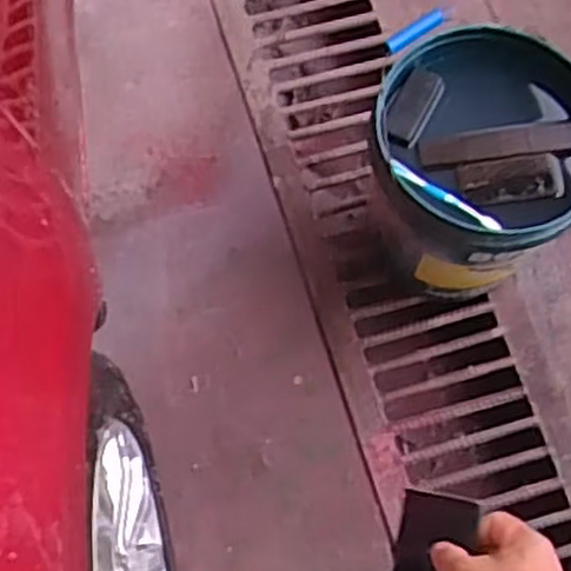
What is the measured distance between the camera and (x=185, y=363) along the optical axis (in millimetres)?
1390

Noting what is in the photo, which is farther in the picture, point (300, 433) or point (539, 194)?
point (300, 433)

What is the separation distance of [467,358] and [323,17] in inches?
29.97

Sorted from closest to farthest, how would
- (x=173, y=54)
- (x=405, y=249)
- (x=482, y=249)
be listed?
(x=482, y=249), (x=405, y=249), (x=173, y=54)

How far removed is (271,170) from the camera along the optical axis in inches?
59.76

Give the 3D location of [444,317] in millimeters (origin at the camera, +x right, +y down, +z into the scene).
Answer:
(267, 53, 1446)

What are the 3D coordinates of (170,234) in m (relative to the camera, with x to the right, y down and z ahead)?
(-0.194, -0.085, 1.470)

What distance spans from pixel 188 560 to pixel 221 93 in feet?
2.665

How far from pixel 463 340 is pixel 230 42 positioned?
0.699 meters

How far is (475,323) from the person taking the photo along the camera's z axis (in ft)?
4.768

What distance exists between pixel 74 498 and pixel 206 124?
1.015 m

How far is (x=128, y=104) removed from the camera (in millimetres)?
1575

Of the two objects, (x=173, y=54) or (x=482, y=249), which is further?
(x=173, y=54)

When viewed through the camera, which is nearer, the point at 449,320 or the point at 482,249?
the point at 482,249

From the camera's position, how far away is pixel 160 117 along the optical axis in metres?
1.566

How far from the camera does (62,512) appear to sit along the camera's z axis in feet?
2.005

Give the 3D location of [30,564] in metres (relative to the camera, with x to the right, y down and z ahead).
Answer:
(-0.166, 0.182, 0.559)

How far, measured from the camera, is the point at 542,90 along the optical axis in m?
1.284

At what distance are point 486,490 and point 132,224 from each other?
0.741 metres

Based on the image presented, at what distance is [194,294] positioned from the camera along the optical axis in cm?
142.4

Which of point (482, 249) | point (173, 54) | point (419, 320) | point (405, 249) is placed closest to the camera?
point (482, 249)

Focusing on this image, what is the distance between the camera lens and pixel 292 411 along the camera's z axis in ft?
4.447

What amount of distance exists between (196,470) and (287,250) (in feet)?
1.285
